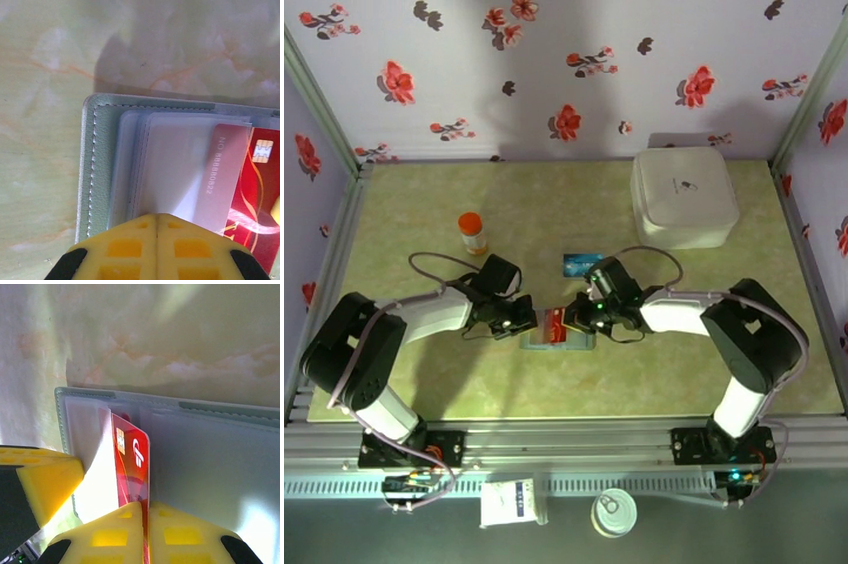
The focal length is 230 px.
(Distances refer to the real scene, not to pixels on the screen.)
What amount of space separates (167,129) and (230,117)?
35 millimetres

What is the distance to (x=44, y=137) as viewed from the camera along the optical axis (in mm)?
74

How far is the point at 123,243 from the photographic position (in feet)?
0.23

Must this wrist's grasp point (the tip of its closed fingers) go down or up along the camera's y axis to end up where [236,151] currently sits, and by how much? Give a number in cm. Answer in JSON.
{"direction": "up", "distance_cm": 2.4}

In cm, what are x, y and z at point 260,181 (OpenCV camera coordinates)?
(5.8, 2.0, 10.6)

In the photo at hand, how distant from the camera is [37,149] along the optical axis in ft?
0.24

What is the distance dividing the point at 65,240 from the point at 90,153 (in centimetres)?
3.9

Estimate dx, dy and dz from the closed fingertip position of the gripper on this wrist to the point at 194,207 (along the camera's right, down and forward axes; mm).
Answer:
(18, 1, 8)

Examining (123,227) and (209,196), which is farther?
(209,196)

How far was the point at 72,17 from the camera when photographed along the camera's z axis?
67 mm

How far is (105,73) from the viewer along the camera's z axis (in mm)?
77

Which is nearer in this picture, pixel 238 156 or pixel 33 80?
pixel 33 80

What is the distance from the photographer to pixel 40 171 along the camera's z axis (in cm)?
7.7

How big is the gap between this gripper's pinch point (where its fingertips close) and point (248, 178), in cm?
4.7

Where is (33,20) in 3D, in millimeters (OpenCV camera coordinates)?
(-29, -32, 64)

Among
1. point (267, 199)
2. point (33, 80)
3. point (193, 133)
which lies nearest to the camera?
point (33, 80)

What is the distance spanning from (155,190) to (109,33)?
5.8 cm

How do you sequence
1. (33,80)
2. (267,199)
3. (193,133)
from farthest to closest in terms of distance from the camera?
1. (267,199)
2. (193,133)
3. (33,80)

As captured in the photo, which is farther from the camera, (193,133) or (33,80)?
(193,133)

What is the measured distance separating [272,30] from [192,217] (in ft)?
0.32

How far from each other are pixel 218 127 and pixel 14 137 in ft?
0.24

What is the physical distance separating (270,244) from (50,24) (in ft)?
0.48

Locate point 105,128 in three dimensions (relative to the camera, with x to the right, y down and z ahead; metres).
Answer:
(-0.011, -0.004, 0.075)

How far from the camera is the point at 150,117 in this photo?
0.256 feet

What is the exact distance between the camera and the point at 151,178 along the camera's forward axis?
86 mm

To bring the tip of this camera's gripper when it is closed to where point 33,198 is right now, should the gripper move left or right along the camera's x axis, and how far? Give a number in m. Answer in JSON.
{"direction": "left", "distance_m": 0.043}

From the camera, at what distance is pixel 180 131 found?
8.5 cm
